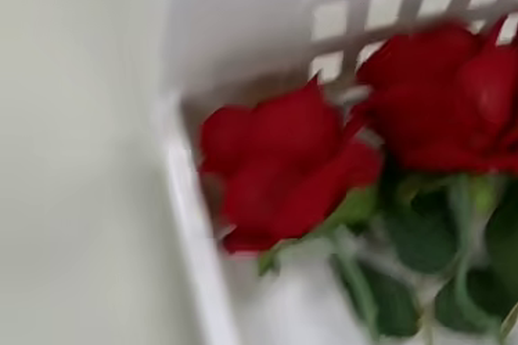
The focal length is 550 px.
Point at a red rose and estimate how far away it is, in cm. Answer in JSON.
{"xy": [290, 165], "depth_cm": 23.0}
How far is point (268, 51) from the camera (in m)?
0.252
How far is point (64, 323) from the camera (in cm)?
28.0
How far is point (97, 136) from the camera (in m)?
0.295
